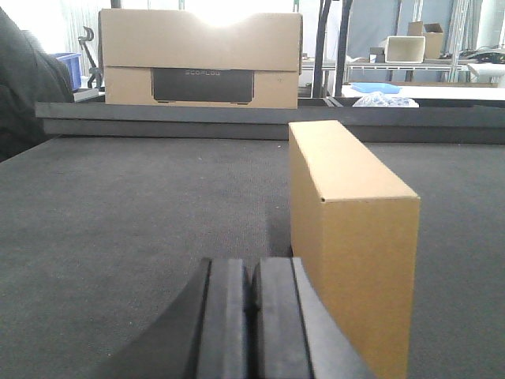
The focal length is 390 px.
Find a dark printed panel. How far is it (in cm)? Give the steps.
Location: (203, 85)
Endpoints: (152, 84), (252, 86)
Span in the image = √((252 − 152)² + (86 − 84)²) = 100 px
Physical span ≈ 24.0 cm
Depth = focal length × physical span / span in the image = 390 × 24.0 / 100 = 93.6 cm
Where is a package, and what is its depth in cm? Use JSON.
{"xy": [351, 230], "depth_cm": 21.7}
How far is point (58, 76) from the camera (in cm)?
120.9
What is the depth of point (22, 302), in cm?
35.8
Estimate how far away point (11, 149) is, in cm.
102.2
